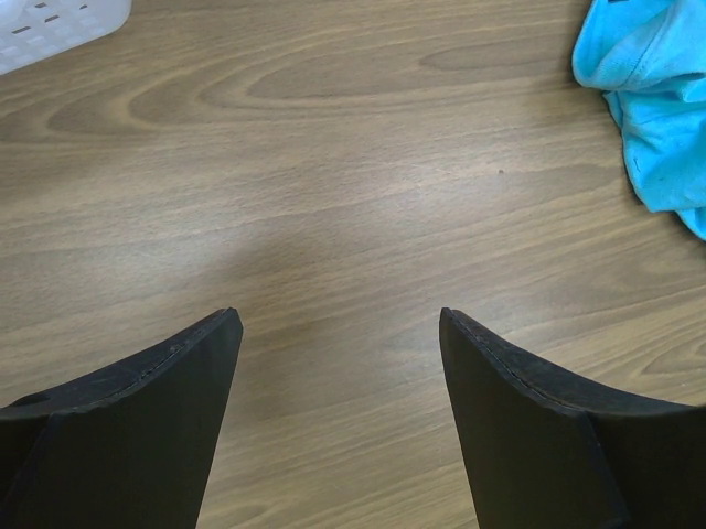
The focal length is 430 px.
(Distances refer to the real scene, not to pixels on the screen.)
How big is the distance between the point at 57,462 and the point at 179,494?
0.047m

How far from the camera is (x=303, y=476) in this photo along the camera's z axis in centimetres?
23.0

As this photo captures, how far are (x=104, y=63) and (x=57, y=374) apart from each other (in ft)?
0.488

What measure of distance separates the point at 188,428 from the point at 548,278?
22.2 cm

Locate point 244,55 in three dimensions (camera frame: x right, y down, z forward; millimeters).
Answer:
(-56, -108, 215)

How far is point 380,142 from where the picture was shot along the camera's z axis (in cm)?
23.2

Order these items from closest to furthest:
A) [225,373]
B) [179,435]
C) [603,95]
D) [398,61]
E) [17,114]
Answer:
[179,435] → [225,373] → [17,114] → [398,61] → [603,95]

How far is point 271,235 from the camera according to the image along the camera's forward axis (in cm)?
22.2

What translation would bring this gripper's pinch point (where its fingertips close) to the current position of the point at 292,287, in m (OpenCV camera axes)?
(-0.027, -0.008, 0.076)

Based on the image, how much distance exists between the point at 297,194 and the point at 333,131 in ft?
0.127

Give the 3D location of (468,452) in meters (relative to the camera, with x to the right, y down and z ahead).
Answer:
(0.031, 0.050, 0.118)

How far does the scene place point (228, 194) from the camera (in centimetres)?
21.6

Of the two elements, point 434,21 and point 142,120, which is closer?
point 142,120

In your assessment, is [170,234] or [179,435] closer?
[179,435]

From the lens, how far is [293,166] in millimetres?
223

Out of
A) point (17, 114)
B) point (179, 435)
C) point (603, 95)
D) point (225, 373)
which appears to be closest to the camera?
point (179, 435)

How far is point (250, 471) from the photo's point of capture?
22.4cm

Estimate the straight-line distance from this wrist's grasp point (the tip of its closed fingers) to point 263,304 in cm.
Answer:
8.4

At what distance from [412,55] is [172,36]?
0.123m

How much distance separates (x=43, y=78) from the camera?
19.6 cm

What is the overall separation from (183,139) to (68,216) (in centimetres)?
6.4

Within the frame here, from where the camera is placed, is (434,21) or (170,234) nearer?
(170,234)

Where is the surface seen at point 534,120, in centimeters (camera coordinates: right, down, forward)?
(10.5, -8.8, 25.2)

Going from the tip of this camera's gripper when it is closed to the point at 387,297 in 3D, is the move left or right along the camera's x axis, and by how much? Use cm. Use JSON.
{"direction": "right", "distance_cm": 2.3}

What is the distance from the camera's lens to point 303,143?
0.224 m

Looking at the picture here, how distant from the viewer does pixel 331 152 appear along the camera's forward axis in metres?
0.227

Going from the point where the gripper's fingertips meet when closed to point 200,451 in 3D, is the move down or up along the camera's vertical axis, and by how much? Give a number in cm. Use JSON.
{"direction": "down", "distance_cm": 3.2}
